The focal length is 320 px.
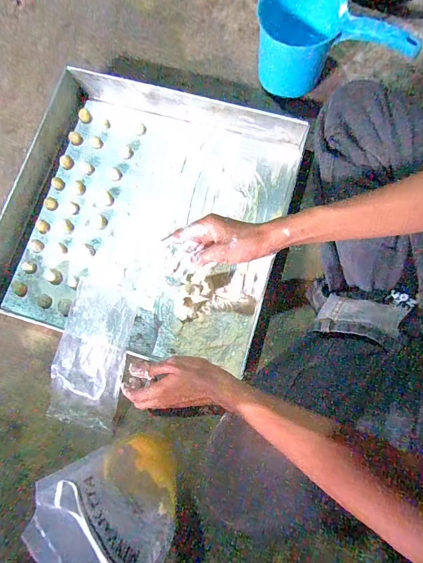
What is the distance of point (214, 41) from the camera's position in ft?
2.170

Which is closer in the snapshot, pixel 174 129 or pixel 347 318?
pixel 347 318

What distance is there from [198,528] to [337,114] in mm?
594

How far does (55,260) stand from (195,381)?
1.087 feet

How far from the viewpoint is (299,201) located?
1.778 ft

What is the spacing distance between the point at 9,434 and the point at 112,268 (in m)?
0.311

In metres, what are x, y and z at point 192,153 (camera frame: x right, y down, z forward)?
(-0.035, -0.237, 0.604)

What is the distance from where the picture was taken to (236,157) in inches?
23.74

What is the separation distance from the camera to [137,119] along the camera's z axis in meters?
0.619

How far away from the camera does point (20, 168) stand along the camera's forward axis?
1.963ft

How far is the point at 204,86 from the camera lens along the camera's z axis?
645mm

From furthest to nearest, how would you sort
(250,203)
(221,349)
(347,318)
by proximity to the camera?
(250,203)
(221,349)
(347,318)

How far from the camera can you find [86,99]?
0.625m

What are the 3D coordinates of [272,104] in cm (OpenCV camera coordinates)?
(11.7, -33.8, 62.7)

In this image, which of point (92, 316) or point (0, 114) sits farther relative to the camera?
point (0, 114)

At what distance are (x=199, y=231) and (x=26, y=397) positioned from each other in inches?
15.42

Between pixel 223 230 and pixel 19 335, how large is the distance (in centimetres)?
39.1

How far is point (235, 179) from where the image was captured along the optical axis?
597mm

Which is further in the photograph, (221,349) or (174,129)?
(174,129)

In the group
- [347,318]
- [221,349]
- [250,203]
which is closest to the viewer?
[347,318]

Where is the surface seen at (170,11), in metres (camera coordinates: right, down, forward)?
(-0.080, -0.527, 0.648)

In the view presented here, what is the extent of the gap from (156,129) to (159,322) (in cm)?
36.3

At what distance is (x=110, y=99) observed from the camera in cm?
61.7
